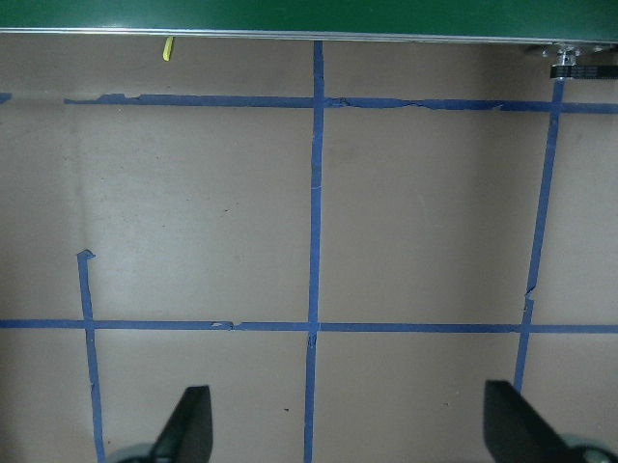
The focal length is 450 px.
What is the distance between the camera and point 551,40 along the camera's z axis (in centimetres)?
36.3

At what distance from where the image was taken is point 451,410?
52.6cm

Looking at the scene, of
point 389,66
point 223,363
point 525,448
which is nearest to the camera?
point 525,448

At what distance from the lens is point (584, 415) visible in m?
0.53

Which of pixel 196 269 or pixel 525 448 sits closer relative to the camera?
pixel 525 448

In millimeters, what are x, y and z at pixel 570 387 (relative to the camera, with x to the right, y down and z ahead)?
(302, 184, 522)

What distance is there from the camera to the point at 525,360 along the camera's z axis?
1.682 feet

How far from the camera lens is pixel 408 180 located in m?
0.46

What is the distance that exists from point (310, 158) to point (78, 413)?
39.9cm

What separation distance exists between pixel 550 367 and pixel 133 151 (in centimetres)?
51.9

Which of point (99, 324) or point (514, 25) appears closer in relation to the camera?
point (514, 25)

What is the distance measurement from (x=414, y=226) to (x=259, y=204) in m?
0.17

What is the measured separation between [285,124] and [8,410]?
1.510 feet

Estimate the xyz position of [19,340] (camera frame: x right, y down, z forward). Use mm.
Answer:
(-328, 123, 497)

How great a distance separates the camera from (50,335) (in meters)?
0.50

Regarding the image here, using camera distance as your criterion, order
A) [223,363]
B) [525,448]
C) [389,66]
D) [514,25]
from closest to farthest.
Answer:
[525,448]
[514,25]
[389,66]
[223,363]

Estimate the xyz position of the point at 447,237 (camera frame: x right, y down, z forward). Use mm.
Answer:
(144, 7, 479)

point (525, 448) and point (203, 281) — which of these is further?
point (203, 281)

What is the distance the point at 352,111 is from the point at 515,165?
17.8 centimetres

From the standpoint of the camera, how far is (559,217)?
476 millimetres

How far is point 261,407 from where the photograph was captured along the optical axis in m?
0.52

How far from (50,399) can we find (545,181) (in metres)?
0.60

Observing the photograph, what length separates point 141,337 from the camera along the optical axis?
1.636 feet
